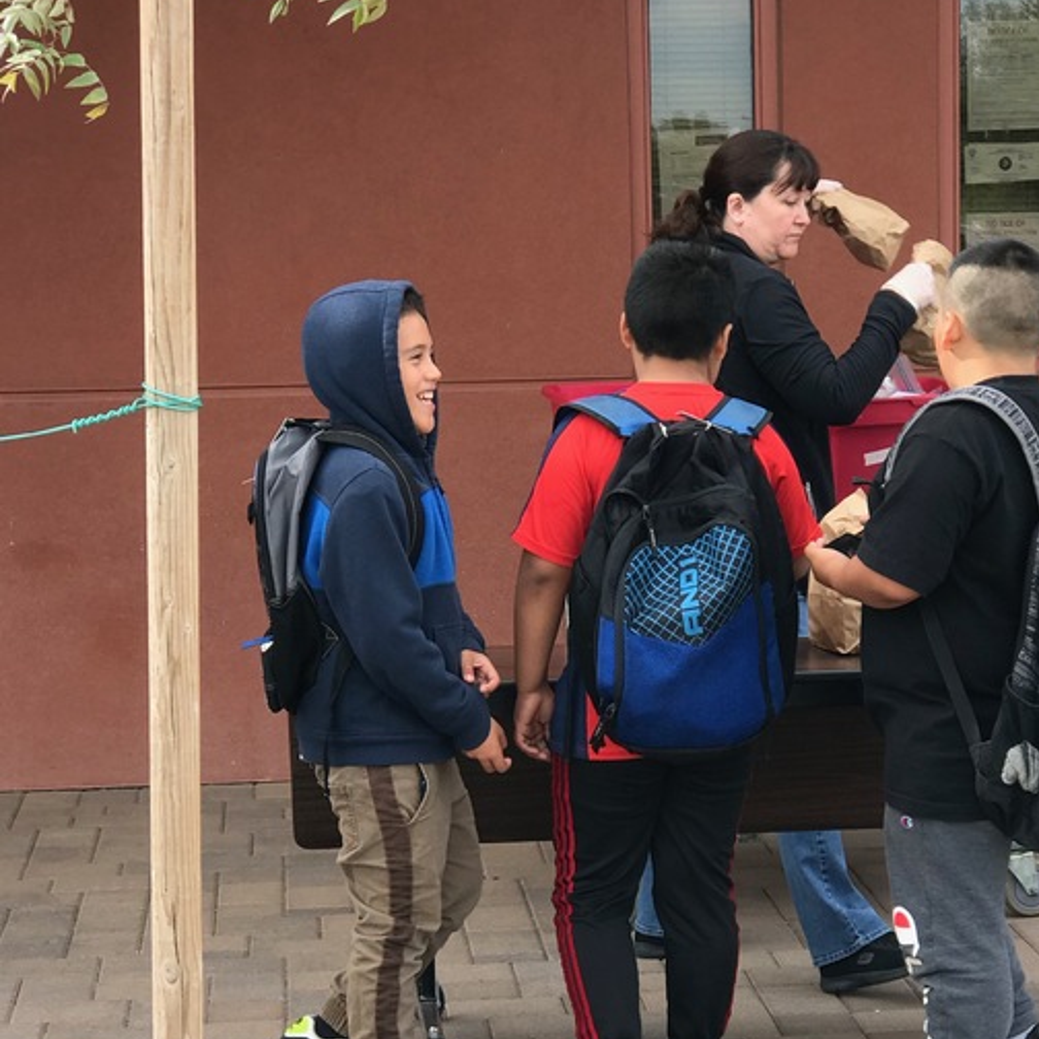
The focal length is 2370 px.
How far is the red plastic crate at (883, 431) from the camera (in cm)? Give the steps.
Opposite edges: (932, 377), (833, 504)
Real span ~ 37.7 cm
Span in pixels = sqrt((932 - 833)**2 + (504 - 377)**2) = 161 px
Depth = focal length * real span / span in pixels = 2370 * 37.7 / 161 = 555.0 cm
